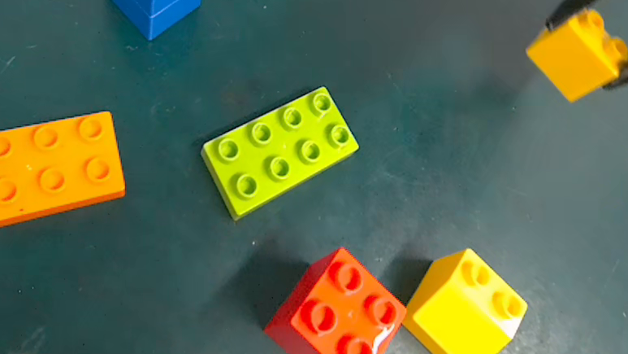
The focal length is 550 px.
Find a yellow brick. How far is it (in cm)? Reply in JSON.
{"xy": [466, 307], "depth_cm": 20.6}
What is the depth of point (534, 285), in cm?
24.9
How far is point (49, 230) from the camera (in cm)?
20.2
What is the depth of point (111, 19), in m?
0.243
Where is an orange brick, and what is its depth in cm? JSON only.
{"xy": [16, 175], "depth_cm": 19.9}
